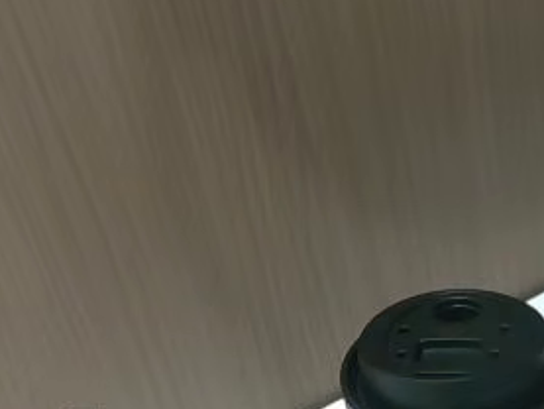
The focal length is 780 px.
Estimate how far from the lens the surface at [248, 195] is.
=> 40 cm
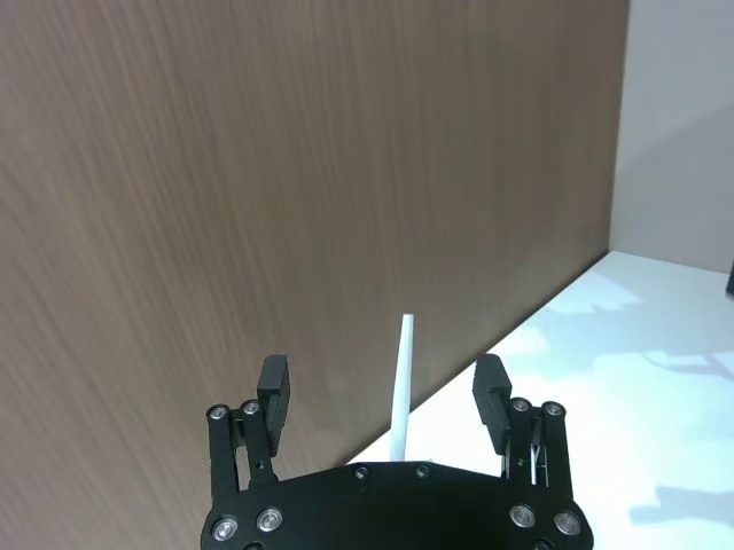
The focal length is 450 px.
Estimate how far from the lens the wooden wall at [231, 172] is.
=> 28 cm
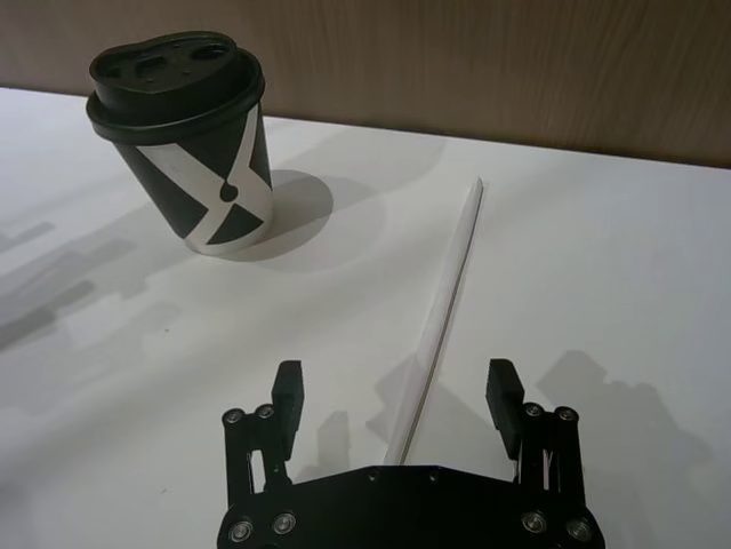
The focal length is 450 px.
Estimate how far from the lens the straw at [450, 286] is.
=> 25 cm
